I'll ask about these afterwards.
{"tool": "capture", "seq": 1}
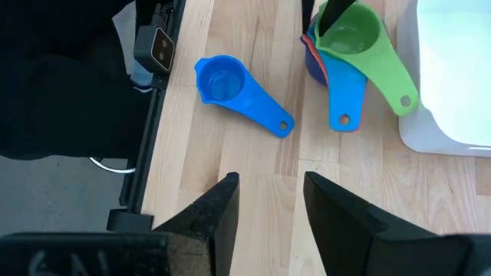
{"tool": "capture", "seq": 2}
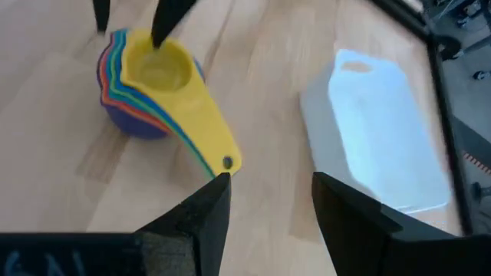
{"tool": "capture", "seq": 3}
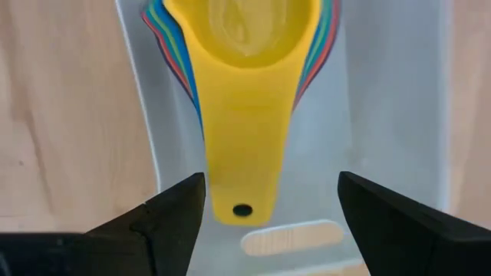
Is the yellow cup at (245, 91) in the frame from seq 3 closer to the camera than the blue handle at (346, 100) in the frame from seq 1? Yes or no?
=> yes
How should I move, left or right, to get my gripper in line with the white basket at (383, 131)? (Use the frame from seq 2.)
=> right
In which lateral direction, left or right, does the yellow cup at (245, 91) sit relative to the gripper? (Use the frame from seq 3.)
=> left
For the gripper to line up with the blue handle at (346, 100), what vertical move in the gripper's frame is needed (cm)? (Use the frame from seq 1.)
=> 0.7 up
